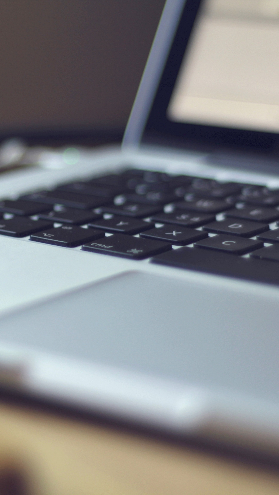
what depth is the black keyboard key @ (127, 246) at
A: 0.378 meters
B: 0.239 meters
C: 0.597 meters
D: 0.943 meters
-> B
